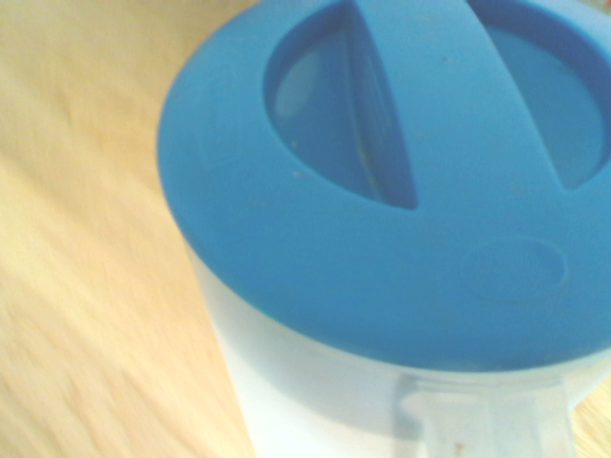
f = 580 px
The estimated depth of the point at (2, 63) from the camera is 423mm.
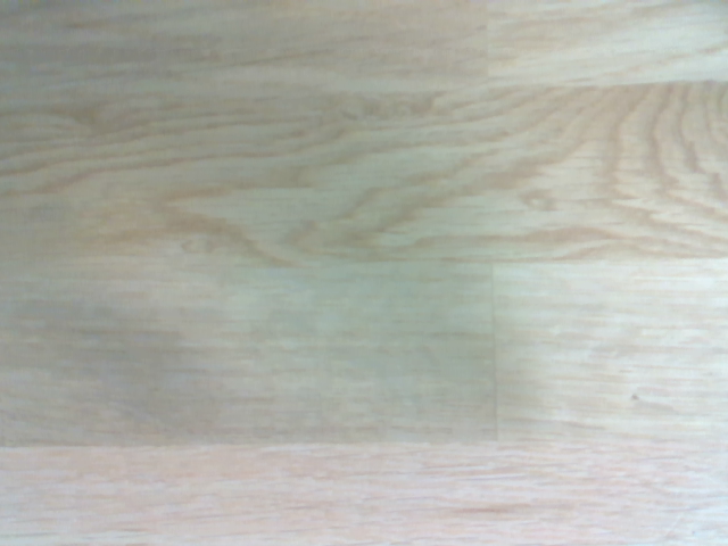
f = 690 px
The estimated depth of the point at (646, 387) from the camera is 199mm.
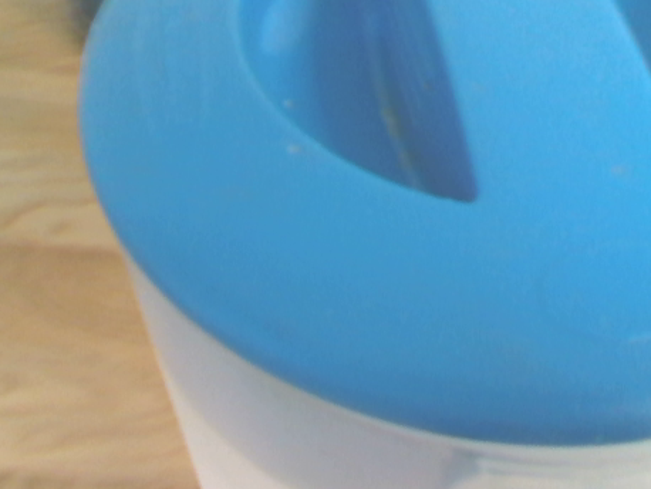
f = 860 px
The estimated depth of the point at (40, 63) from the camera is 439mm.
